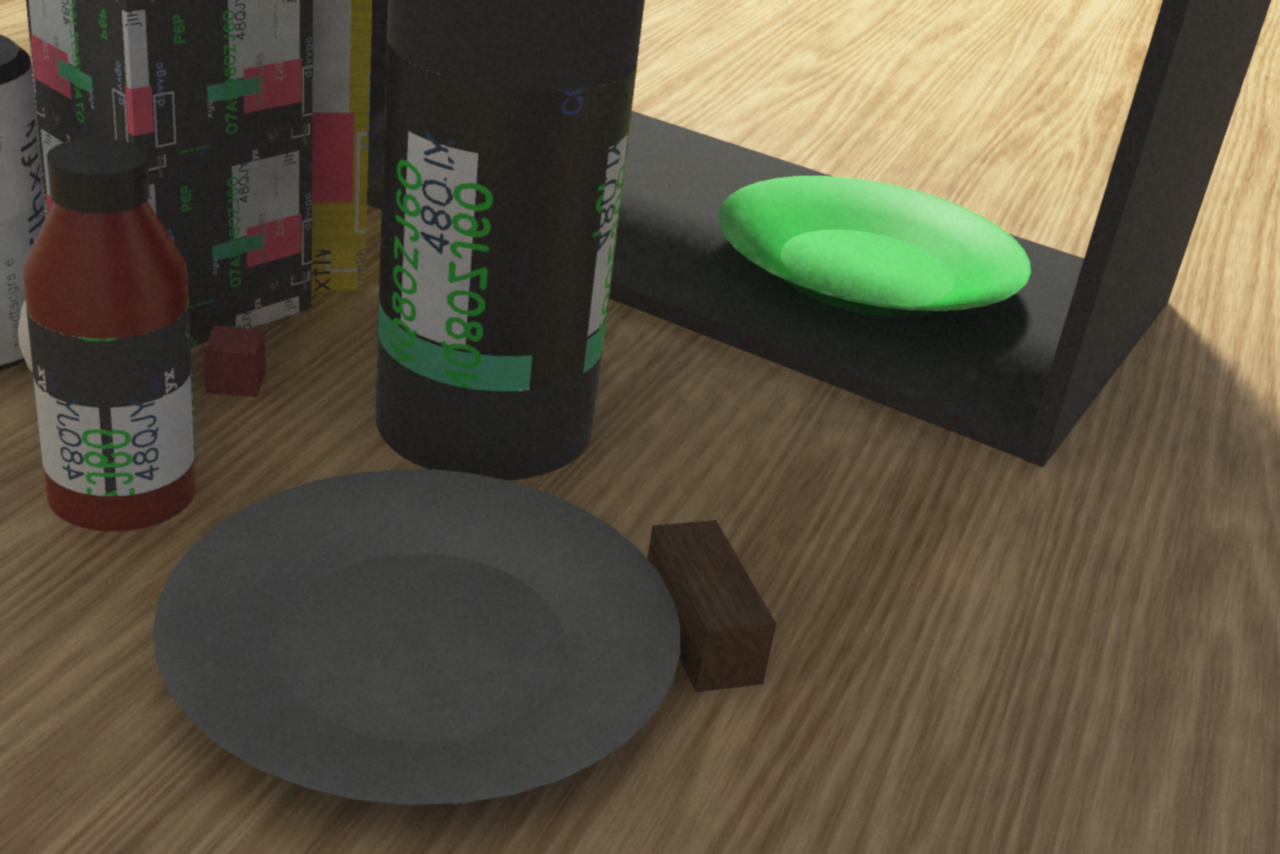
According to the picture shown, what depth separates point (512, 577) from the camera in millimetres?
509

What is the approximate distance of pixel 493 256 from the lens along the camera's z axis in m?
0.515

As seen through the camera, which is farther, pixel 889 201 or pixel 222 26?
pixel 889 201

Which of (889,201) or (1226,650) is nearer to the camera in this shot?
(1226,650)

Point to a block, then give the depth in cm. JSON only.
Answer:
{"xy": [234, 361], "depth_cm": 58.6}

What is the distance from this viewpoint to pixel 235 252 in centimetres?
61.8

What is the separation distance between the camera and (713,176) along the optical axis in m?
0.836

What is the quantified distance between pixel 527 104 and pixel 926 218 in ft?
1.158

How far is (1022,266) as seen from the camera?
2.395ft

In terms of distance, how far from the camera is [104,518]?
50.7cm

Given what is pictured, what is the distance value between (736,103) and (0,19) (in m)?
0.475

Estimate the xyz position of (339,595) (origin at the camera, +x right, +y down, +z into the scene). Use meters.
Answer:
(-0.100, 0.056, 0.490)

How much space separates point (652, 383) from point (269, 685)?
25.0 cm

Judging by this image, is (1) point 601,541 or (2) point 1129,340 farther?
(2) point 1129,340

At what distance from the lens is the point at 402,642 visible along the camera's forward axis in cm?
47.4

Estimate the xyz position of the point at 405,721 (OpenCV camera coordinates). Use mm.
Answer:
(-70, 88, 443)

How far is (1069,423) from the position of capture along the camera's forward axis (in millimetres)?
641

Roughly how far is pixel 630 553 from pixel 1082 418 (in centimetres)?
25.8
